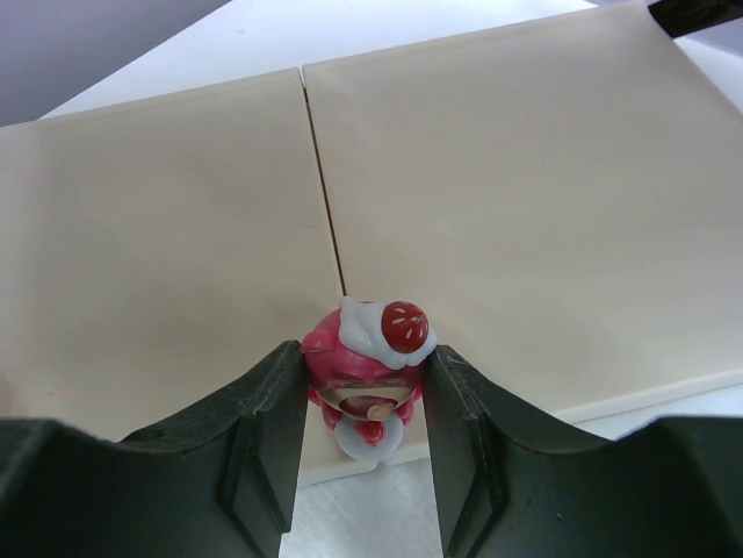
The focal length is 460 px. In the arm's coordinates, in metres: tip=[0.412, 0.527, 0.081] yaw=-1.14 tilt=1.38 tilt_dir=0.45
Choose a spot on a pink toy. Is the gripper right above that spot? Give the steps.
Pink toy: pixel (367, 351)
Spot straight below the gripper: (360, 335)
Offset right in the image ≈ 0.004 m
Offset up in the image ≈ -0.014 m
Image right, in the arm's axes = (cos(yaw), sin(yaw)) = (cos(-1.14), sin(-1.14)) = (0.418, -0.909)
Image up, in the arm's axes = (-sin(yaw), cos(yaw)) = (0.909, 0.418)
Move = offset right * image right + offset up * image up = 0.004 * (0.418, -0.909) + (-0.014) * (0.909, 0.418) = (-0.011, -0.009) m
Goal = tip + move = (0.412, 0.527) + (-0.011, -0.009) = (0.401, 0.518) m
Length of the move = sqrt((-0.011)^2 + (-0.009)^2) = 0.014 m
Lined up (within 0.02 m)? 0.014 < 0.02, so yes
